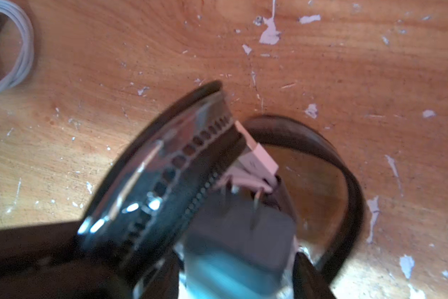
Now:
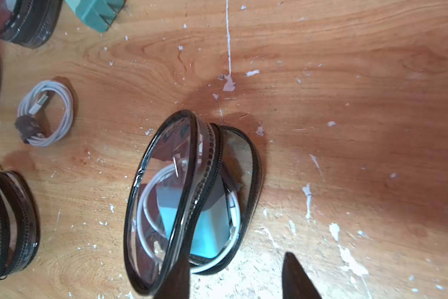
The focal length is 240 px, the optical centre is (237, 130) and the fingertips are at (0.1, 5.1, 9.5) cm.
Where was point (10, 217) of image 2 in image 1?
out of view
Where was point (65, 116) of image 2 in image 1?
[22, 53]
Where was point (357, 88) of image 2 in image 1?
out of view
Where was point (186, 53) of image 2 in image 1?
out of view
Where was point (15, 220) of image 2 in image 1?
out of view
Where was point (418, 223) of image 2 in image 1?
out of view
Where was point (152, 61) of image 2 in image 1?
out of view
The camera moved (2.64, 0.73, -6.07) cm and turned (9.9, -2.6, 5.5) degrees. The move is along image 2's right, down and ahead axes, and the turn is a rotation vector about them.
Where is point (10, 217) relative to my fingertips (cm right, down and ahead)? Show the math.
Match in image 1: out of view, so can't triangulate
Depth by eye ~ 23.1 cm
Right of the camera ~ -21.8 cm
Down from the camera ~ 7.9 cm
From the fingertips = (right, down, depth) - fingertips = (-21.8, 7.9, 23.1) - (0.1, 5.1, 9.5) = (-21.9, 2.8, 13.6) cm
Would the fingertips close on that exact spot? no
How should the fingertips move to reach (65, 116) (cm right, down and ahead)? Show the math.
Match in image 1: (22, 53)
Lens distortion: small
Without the rotation = (22, 53) rotated by (-9.9, 2.6, -5.5) degrees = (43, 117)
Disparity in x = 43 - 65 = -22 px
Pixels from centre = 43 - 237 = -194 px
Depth = (focal length * move right - pixels from centre * move ahead) / disparity = (240 * 2.64 - (-194) * (-6.07)) / (-22) = (633.6 - 1177.58) / (-22) = -543.98 / (-22) = 24.7 cm
Right of the camera ~ -17.6 cm
Down from the camera ~ -1.3 cm
From the fingertips = (right, down, depth) - fingertips = (-17.6, -1.3, 24.7) - (0.1, 5.1, 9.5) = (-17.7, -6.4, 15.2) cm
Would the fingertips close on that exact spot? no
